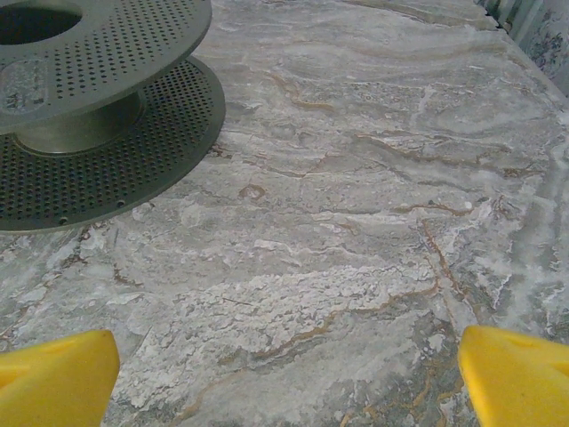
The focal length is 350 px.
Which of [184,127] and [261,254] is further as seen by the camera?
[184,127]

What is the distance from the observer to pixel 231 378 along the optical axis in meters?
0.14

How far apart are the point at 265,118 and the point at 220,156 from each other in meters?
0.05

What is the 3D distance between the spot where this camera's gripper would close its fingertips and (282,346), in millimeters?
60

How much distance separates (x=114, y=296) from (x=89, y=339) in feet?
0.28

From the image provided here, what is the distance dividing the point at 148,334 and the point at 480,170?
0.685ft

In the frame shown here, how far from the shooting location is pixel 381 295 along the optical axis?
0.539 ft

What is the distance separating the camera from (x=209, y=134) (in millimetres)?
229

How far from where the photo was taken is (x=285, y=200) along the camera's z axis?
0.20 m

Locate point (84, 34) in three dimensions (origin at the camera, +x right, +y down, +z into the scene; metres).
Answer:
(-0.105, -0.093, 0.178)

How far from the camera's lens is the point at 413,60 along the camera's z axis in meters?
0.29

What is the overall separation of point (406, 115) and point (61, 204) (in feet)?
0.75

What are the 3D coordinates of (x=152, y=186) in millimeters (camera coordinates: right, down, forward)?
(-77, -16, 200)

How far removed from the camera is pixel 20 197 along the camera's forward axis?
7.61 inches

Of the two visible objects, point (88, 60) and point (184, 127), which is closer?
point (88, 60)

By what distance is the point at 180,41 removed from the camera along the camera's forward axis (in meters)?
0.17

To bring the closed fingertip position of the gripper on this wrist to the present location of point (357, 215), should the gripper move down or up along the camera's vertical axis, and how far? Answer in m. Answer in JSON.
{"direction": "up", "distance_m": 0.034}

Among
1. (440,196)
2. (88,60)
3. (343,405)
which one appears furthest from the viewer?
(440,196)

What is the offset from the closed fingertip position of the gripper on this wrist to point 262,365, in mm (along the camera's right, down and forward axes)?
(-11, 28, 51)

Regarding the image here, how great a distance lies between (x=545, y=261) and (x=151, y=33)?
0.23 metres

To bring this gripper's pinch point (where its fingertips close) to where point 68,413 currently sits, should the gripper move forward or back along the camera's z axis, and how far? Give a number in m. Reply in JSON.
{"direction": "back", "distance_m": 0.018}

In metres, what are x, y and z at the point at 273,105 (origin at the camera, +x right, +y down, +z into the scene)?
(-0.009, -0.079, 0.253)

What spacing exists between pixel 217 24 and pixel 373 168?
0.23 m

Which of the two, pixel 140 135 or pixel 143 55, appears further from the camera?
pixel 140 135

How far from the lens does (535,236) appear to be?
186mm

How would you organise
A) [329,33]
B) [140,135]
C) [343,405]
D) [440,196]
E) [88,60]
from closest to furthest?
[343,405], [88,60], [440,196], [140,135], [329,33]

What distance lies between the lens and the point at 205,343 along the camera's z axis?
0.15 m
